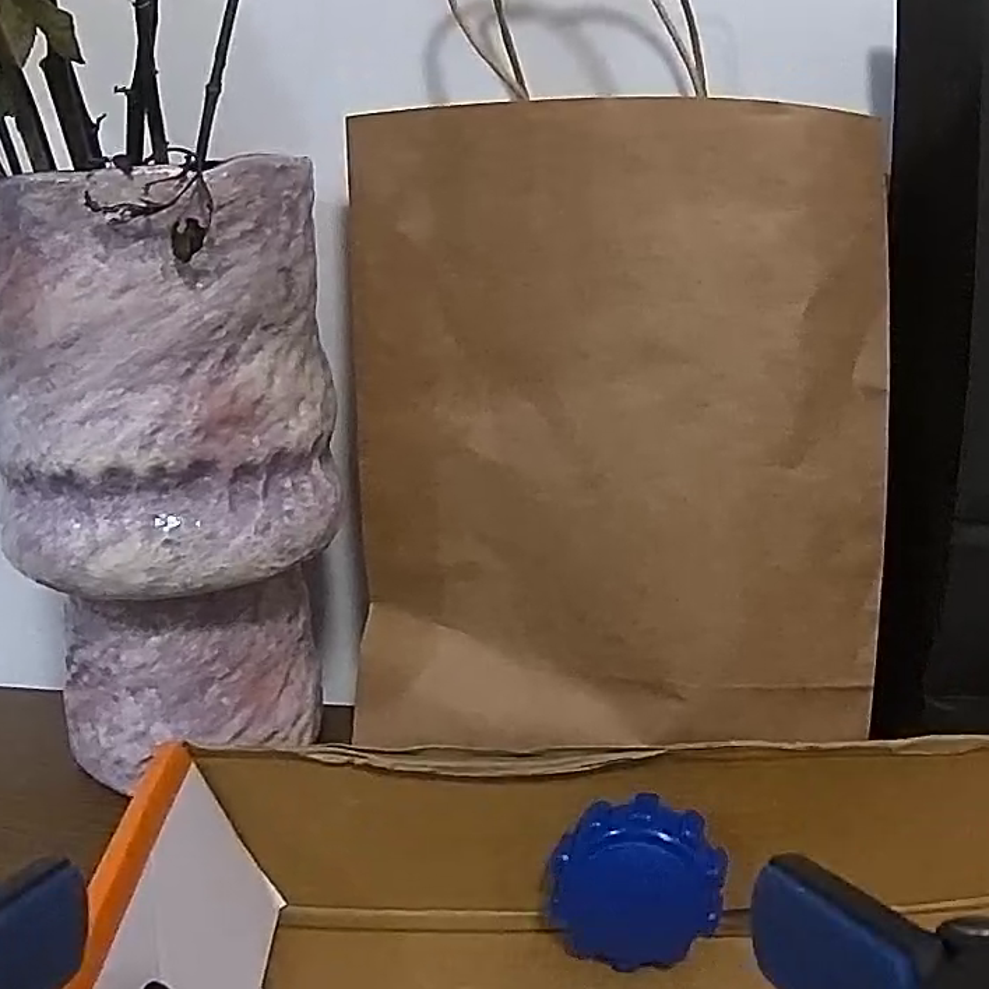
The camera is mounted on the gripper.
Query: How broad is the blue lid located at [640, 870], in cm?
Result: About 5.2 cm.
Query: i need the depth for the cardboard box located at [338, 914]
Answer in cm.
Result: About 32.9 cm.
Query: Give an estimate of the distance between the cardboard box located at [338, 914] and the brown paper bag located at [618, 316]. Answer in cm.
Result: About 22.8 cm.
